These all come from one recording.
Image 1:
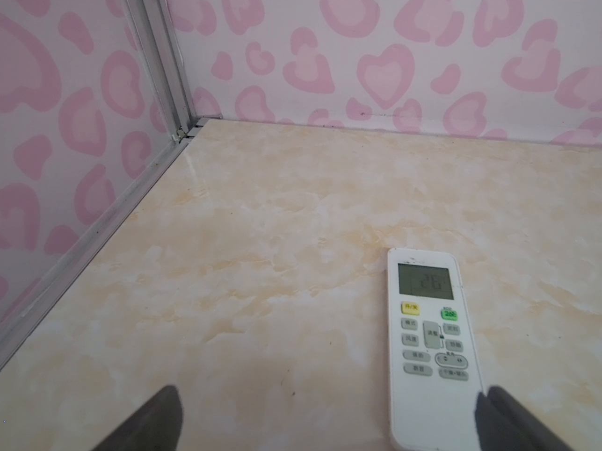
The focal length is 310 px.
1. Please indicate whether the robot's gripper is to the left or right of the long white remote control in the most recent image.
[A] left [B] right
[A] left
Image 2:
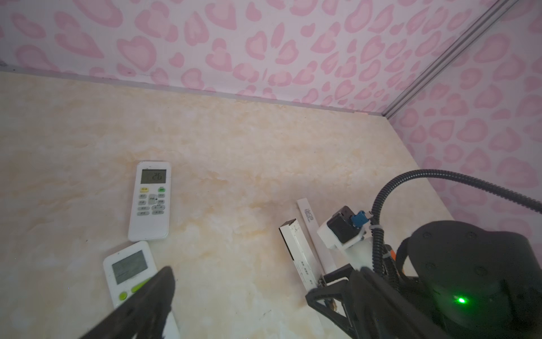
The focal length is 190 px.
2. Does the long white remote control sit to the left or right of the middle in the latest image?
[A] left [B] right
[A] left
